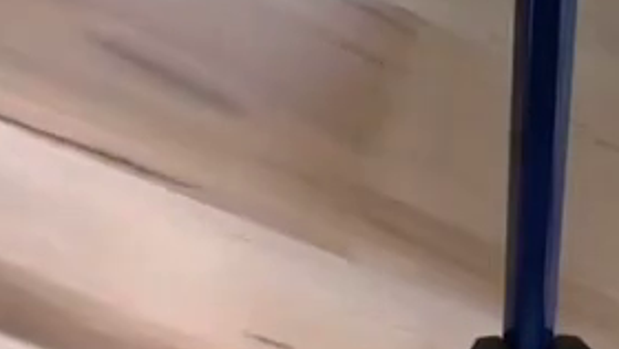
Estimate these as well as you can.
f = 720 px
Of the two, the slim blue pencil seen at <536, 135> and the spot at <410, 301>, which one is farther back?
spot at <410, 301>

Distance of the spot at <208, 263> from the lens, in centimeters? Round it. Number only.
13

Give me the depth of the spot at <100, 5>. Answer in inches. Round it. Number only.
5

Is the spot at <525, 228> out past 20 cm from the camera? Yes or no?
no

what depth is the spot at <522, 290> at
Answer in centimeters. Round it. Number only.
10

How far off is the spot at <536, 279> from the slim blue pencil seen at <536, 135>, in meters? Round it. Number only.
0.02

